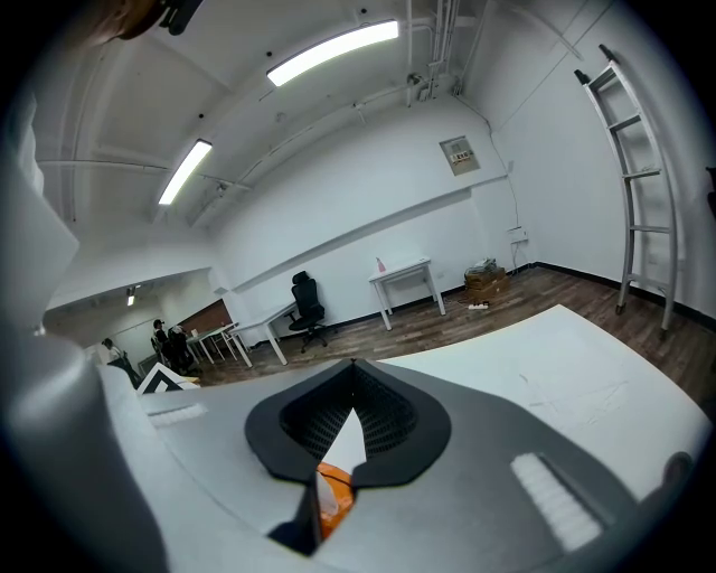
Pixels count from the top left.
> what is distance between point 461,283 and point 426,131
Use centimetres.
Estimated: 210.4 cm.
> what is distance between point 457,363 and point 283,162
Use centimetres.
Estimated: 303.7 cm.
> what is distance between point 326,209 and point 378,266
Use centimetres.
Estimated: 108.2 cm.
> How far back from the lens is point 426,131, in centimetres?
About 167.3 cm.
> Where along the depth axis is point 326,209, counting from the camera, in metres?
Approximately 2.213 m.
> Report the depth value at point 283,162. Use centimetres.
214.4 cm.
